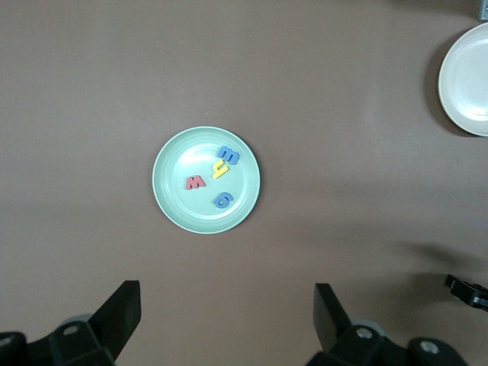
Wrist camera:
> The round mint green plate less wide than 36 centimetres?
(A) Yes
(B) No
A
